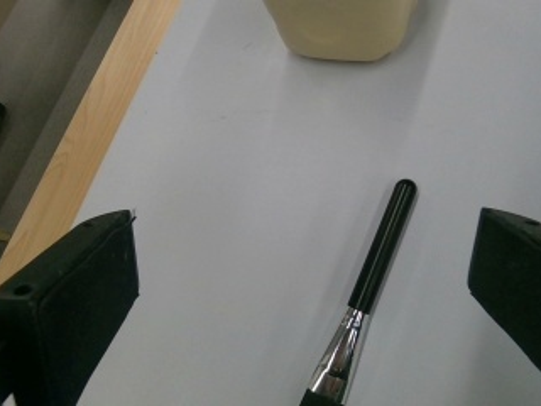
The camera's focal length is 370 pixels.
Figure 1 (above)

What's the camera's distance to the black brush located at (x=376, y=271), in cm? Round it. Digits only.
19
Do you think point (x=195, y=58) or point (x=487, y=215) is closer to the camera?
point (x=487, y=215)
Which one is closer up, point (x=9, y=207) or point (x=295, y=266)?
point (x=295, y=266)
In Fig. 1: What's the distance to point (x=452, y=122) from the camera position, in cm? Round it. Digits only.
21
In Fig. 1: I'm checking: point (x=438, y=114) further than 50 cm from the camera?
No.
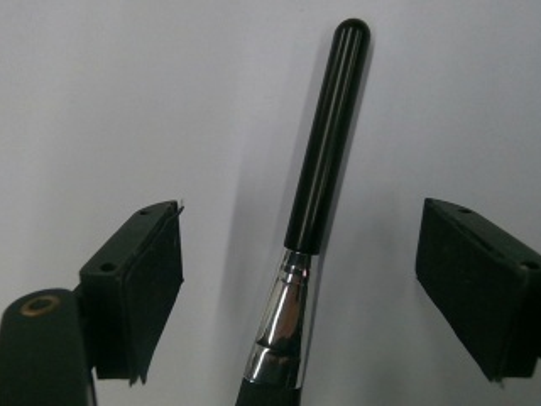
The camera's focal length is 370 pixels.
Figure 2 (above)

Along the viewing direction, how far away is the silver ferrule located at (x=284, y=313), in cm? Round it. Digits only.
12
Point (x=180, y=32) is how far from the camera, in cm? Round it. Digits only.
14
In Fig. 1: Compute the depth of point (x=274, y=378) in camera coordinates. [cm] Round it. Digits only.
20
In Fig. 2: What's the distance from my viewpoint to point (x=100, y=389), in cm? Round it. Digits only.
14
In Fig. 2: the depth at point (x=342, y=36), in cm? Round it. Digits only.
11
